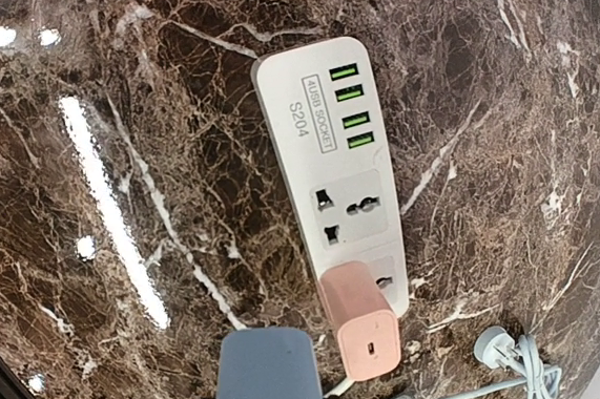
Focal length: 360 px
**Judging by the image, how wide do you think the plug at (363,318) is? I need it in cm. Tell me briefly.**
Width-wise, the plug at (363,318) comes in at 2.5cm.

**What's the range from the camera to the plug at (363,318)? I need it in cm. Tell me briefly.**
The camera is separated from the plug at (363,318) by 14.3cm.

